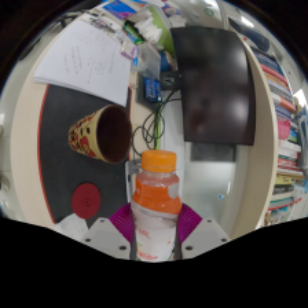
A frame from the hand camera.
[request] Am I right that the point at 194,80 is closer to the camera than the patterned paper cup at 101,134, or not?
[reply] Nope.
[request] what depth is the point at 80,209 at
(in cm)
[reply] 20.2
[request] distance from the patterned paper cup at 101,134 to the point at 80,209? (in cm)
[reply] 17.4
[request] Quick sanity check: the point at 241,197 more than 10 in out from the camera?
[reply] Yep.
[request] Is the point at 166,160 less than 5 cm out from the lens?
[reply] Nope.
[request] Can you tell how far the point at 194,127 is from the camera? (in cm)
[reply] 46.2
